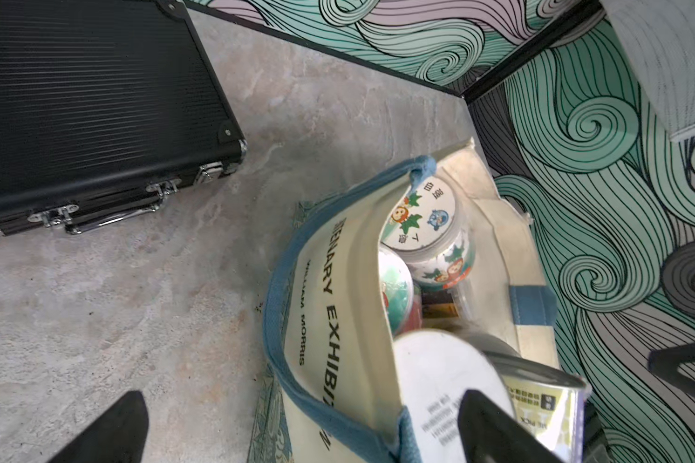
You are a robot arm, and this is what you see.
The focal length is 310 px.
how far is the hand from the tin can near column 426, row 226 at the finger tips Answer: 218 mm
